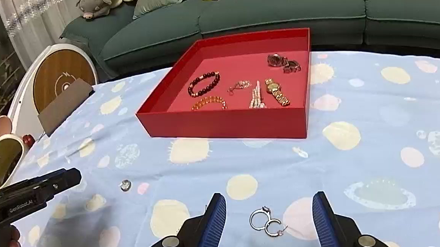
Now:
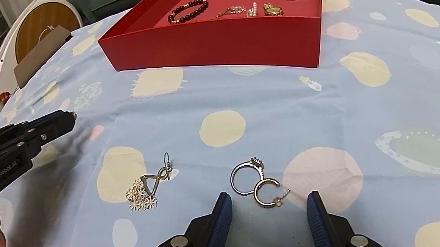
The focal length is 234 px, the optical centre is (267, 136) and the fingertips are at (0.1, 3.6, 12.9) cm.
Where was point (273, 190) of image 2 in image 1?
[276, 226]
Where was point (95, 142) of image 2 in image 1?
[144, 196]
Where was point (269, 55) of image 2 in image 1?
[271, 133]
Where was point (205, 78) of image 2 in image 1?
[226, 149]
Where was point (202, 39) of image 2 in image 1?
[222, 122]
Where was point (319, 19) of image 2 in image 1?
[306, 101]
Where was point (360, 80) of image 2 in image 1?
[336, 146]
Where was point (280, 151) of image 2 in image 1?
[280, 201]
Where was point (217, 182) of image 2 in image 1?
[241, 223]
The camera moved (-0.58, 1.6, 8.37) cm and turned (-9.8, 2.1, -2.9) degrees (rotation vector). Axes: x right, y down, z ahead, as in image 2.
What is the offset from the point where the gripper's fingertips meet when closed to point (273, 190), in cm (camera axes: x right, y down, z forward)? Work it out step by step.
Same point in image 1: (276, 226)
Lens distortion: small
With the camera's turn undone = (276, 226) rotated by (9.8, -2.1, 2.9) degrees = (264, 183)
Disparity in x = 264 - 273 = -9 px, too small to triangulate
Depth by eye ≈ 13.5 cm
Right of the camera = (x - centre x) · depth / focal length = (273 - 267) · 13.5 / 234 = 0.3 cm
Down from the camera = (y - centre y) · depth / focal length = (190 - 136) · 13.5 / 234 = 3.1 cm
Offset = (right, down, depth) - fingertips = (0.3, 3.1, 13.5) - (0.1, 3.6, 12.9) = (0.2, -0.5, 0.6) cm
Would closing now pinch that exact spot? maybe
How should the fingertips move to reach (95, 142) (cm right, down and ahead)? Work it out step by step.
Same point in image 1: (144, 196)
Lens distortion: too large to triangulate
Depth by eye ≈ 17.7 cm
Right of the camera ≈ -16.3 cm
Down from the camera ≈ 0.6 cm
Offset = (right, down, depth) - fingertips = (-16.3, 0.6, 17.7) - (0.1, 3.6, 12.9) = (-16.4, -3.0, 4.8) cm
Would closing now pinch that exact spot? no
